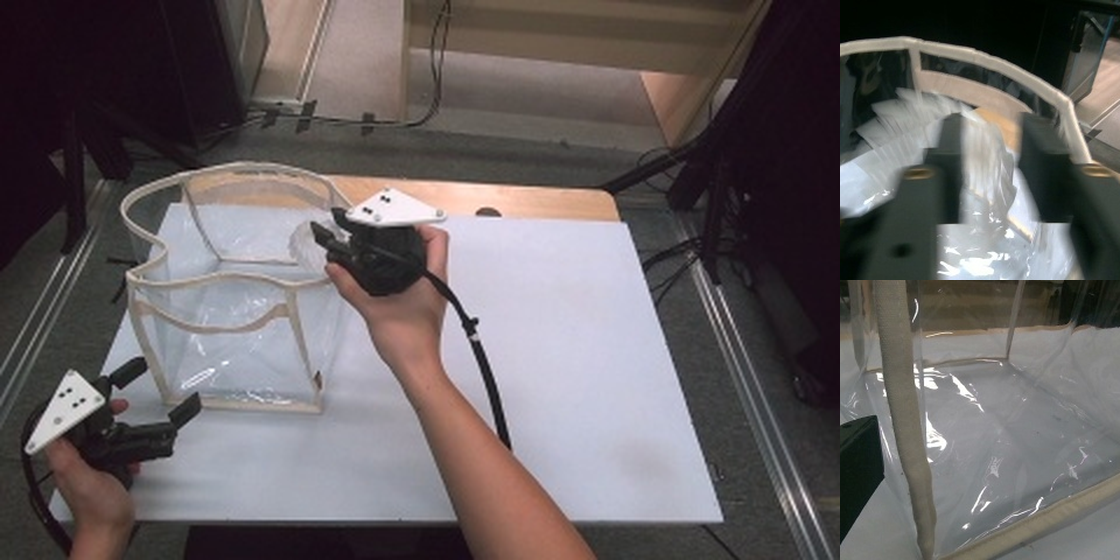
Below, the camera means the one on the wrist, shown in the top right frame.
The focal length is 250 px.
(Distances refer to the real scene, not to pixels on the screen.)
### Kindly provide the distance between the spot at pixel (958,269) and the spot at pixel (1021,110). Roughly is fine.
19 cm.

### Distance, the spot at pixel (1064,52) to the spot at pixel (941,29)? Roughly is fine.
64 cm.

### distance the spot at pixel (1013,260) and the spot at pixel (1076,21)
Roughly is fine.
126 cm.

